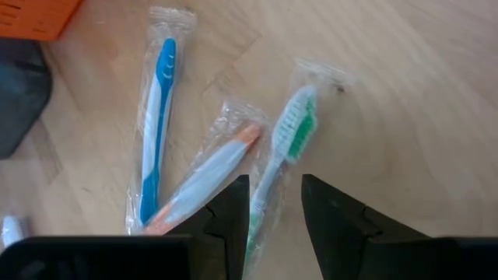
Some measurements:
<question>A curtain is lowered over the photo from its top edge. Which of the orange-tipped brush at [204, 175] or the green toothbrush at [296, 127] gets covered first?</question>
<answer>The green toothbrush</answer>
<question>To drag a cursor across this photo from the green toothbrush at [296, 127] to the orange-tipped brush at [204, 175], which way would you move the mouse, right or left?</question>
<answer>Left</answer>
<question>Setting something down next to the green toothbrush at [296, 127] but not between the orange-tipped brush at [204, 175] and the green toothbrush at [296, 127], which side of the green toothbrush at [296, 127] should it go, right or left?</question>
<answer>Right</answer>
